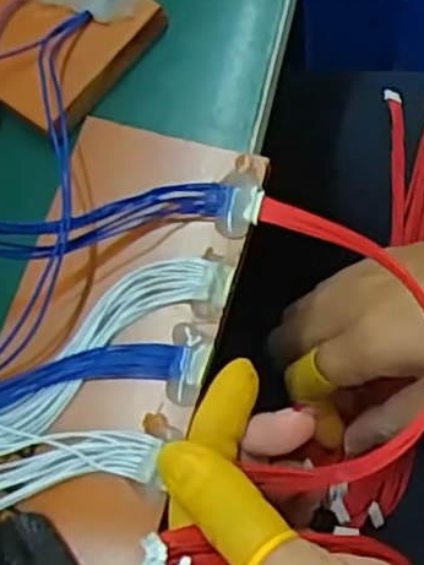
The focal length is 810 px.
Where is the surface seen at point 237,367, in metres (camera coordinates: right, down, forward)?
(0.009, 0.029, 0.283)

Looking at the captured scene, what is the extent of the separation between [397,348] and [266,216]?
0.296 ft

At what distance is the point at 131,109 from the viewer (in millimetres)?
324

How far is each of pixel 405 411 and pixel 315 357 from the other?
49 mm

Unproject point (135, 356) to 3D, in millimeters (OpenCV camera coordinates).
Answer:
(-26, 25, 283)

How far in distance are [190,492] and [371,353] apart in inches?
4.66

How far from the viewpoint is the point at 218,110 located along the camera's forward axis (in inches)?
12.70

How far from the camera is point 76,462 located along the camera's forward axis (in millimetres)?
274

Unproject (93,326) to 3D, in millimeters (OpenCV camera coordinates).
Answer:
(-40, 15, 290)

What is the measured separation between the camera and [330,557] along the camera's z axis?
0.234 meters

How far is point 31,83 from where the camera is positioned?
1.056 feet

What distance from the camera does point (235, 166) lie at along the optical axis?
0.303 meters

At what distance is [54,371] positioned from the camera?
0.286 meters

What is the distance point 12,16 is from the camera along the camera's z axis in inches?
13.18

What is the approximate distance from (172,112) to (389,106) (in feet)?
0.504

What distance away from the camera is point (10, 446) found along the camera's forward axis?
11.00 inches
